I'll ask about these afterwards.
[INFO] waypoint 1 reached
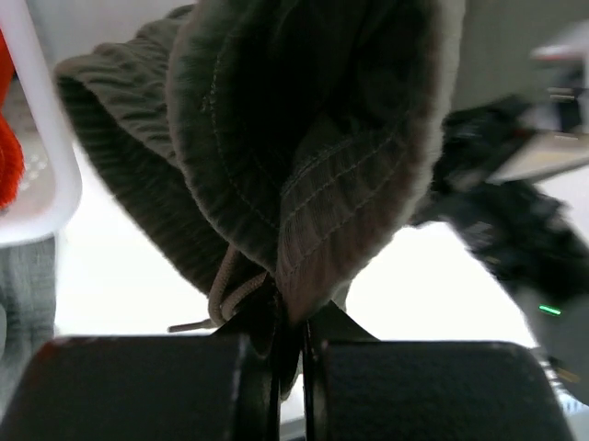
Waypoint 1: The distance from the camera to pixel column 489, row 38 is 0.263 m.
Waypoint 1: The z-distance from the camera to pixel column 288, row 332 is 0.084 m.
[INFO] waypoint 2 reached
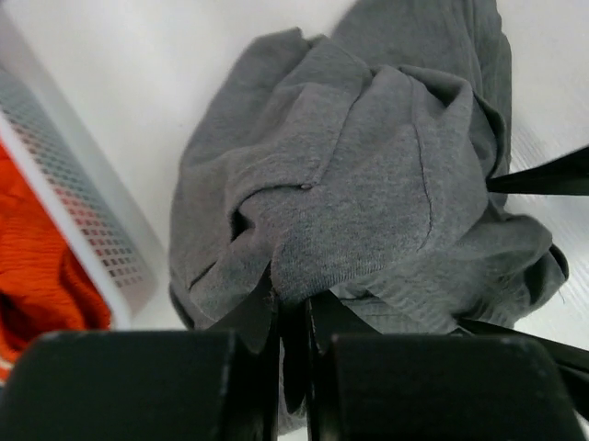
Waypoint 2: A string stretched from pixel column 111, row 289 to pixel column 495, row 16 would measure 0.368 m.
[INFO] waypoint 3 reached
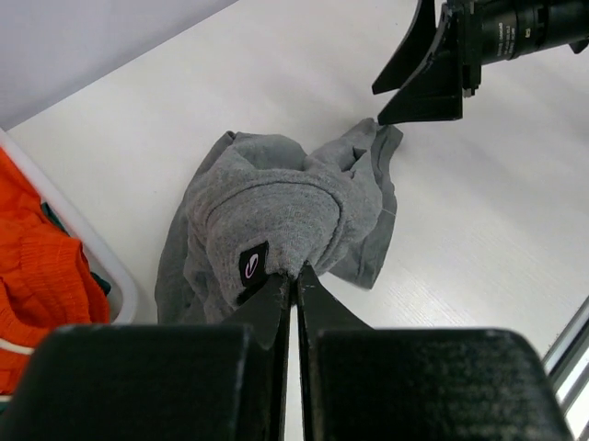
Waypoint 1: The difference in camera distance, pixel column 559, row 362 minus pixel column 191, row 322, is -0.158 m.
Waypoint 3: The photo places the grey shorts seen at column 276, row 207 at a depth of 0.161 m.
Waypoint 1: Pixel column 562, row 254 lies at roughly 0.189 m from the camera.
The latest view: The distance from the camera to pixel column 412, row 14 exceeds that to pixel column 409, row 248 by 0.157 m.
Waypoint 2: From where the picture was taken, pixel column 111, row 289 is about 0.261 m away.
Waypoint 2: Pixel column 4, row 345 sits 0.249 m from the camera.
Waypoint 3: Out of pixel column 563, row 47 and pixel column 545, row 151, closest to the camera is pixel column 545, row 151.
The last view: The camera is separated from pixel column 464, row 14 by 0.297 m.
